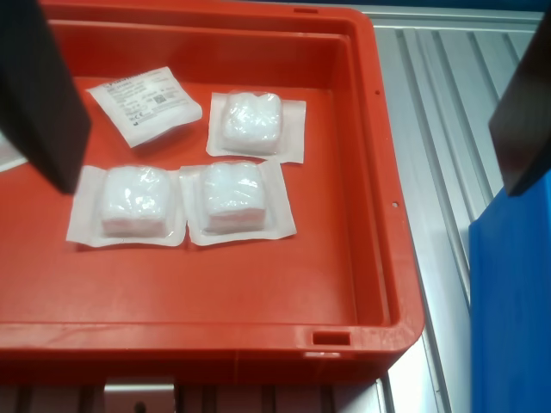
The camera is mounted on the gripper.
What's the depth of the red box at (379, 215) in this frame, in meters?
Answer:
The camera is 0.353 m from the red box at (379, 215).
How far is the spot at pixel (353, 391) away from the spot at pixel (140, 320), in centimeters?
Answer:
That's roughly 15.5 cm.
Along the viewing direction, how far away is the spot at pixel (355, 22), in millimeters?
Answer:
Somewhere near 448 mm.
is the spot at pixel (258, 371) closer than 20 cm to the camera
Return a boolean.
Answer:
False
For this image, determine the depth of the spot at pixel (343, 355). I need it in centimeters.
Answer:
Its depth is about 30.2 cm.
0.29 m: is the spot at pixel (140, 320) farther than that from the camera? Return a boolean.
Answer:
True
